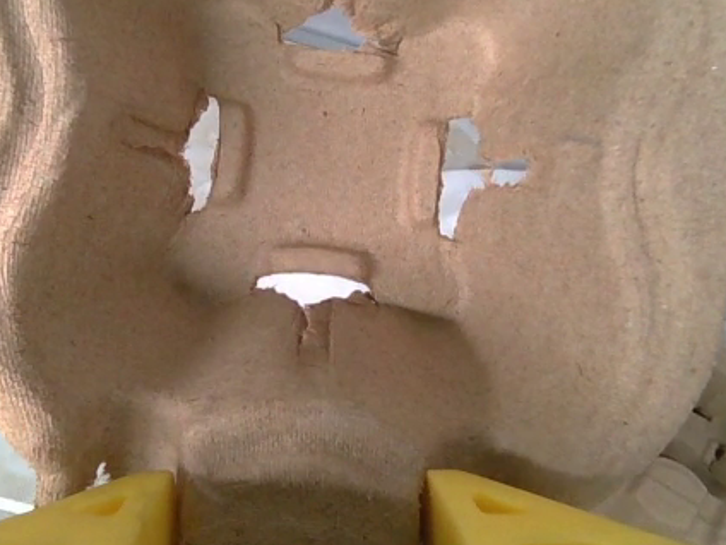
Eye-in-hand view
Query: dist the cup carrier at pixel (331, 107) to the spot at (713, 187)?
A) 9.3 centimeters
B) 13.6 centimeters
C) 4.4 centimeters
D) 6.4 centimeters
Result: D) 6.4 centimeters
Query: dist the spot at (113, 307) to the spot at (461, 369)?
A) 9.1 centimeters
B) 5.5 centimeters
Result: B) 5.5 centimeters
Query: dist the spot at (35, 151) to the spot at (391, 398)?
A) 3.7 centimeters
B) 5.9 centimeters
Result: B) 5.9 centimeters
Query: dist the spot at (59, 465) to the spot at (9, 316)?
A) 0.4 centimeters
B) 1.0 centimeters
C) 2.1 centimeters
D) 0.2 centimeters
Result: C) 2.1 centimeters
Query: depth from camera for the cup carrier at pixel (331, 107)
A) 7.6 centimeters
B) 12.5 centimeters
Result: B) 12.5 centimeters
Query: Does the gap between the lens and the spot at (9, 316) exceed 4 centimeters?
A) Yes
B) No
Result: A) Yes
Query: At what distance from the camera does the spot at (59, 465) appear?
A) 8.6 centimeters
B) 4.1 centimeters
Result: A) 8.6 centimeters
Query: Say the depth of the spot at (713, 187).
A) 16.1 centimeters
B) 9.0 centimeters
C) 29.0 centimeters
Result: B) 9.0 centimeters
